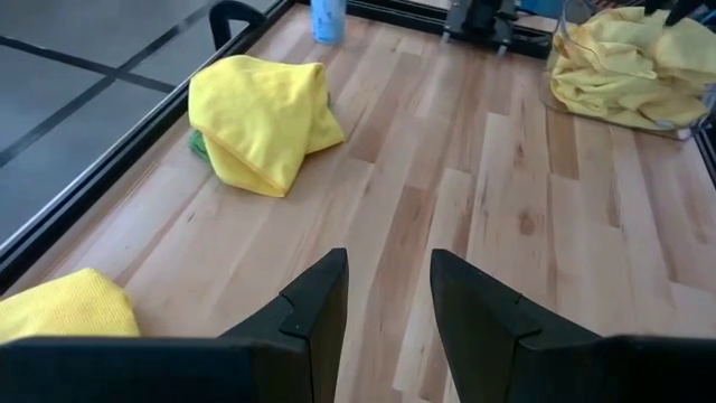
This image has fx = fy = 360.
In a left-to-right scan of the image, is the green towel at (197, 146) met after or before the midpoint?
before

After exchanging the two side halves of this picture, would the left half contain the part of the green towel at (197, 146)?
no

